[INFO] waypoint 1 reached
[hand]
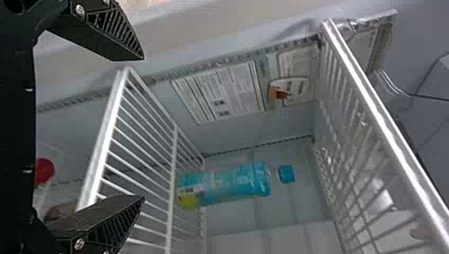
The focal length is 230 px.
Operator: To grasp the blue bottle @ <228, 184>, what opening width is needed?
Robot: 52 millimetres
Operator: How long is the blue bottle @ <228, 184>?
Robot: 159 millimetres
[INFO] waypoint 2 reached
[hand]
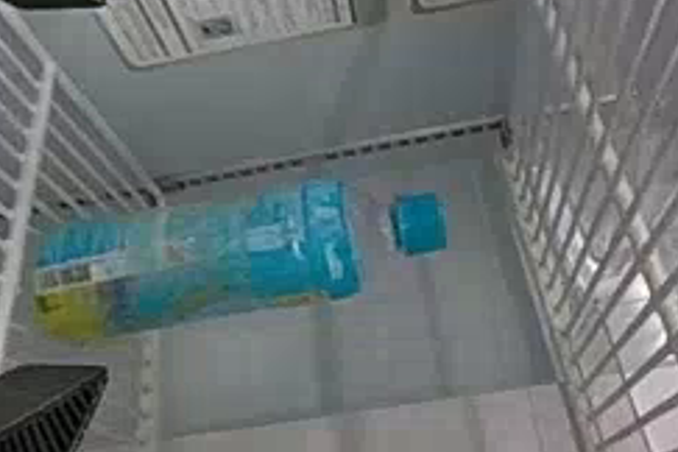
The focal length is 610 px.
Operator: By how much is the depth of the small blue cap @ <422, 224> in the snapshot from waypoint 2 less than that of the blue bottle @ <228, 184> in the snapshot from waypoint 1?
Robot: 91 millimetres
